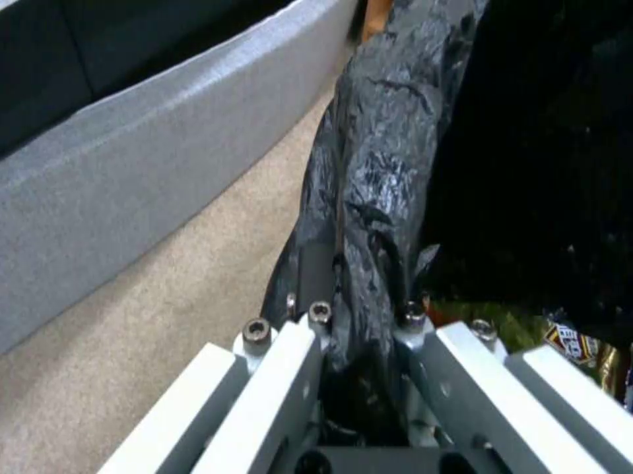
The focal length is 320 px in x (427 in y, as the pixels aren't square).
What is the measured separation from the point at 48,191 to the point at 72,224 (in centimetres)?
4.4

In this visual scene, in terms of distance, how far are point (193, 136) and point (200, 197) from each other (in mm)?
94

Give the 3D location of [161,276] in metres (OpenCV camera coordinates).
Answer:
(-0.229, 0.044, 0.473)

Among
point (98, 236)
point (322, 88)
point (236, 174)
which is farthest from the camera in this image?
point (322, 88)

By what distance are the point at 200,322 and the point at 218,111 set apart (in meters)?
0.23

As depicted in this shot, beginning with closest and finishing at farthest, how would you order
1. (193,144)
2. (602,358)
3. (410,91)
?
(410,91) → (602,358) → (193,144)

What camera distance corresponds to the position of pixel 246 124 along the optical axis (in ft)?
1.76

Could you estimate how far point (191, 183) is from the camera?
1.611 ft

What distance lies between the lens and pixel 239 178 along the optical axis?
0.59 m

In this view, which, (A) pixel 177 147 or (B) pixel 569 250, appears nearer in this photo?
(B) pixel 569 250

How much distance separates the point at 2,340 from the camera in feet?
1.21

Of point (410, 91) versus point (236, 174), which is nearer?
point (410, 91)

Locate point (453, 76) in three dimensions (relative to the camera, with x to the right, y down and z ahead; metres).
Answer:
(0.052, -0.046, 0.121)

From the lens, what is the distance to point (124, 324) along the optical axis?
1.412ft

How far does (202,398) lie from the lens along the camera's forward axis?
7.2 cm

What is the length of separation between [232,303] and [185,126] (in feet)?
0.64

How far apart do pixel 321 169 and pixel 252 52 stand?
410mm

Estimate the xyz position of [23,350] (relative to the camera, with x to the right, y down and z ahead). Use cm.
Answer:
(-36.1, 10.5, 39.2)

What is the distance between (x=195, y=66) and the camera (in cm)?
43.3

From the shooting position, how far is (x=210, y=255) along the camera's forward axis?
1.652 feet

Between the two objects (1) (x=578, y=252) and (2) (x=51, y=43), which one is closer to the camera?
(1) (x=578, y=252)

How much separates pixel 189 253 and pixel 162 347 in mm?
120

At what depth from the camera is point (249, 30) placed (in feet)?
1.63
